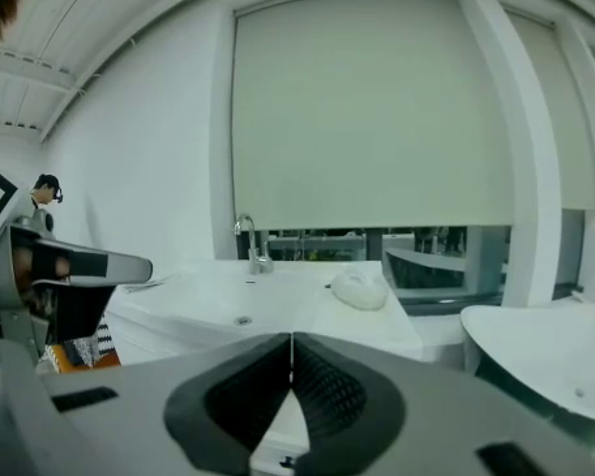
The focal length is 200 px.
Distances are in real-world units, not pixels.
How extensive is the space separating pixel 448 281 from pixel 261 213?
1.519 metres

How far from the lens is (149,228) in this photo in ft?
3.418

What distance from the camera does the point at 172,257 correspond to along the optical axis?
101.6 centimetres

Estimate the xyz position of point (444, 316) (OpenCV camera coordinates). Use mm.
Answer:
(861, 462, 964)

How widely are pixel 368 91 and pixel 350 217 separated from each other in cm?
66.8

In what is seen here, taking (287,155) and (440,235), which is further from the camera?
(440,235)

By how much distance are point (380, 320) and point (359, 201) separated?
0.634 metres

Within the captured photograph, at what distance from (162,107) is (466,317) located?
1.848 m

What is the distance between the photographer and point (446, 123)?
77.8cm

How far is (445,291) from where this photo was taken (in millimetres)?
1256

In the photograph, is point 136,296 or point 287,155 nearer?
point 136,296

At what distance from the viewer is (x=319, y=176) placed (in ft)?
3.150

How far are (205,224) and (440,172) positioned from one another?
3.953ft

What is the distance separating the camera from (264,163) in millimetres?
1015

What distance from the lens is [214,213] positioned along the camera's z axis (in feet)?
3.149

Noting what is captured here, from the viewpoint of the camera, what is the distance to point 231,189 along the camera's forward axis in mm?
1095

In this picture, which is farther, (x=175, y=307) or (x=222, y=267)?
(x=222, y=267)

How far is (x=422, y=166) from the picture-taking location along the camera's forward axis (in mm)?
842

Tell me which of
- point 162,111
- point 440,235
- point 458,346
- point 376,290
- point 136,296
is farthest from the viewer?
point 440,235

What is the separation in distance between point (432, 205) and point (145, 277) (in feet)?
3.555

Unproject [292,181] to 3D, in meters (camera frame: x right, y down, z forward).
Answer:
(-0.023, -0.290, 0.993)

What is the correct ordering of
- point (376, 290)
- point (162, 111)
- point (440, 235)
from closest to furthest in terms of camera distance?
point (376, 290) → point (162, 111) → point (440, 235)

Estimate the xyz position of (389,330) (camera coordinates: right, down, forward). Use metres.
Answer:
(0.190, 0.192, 0.366)
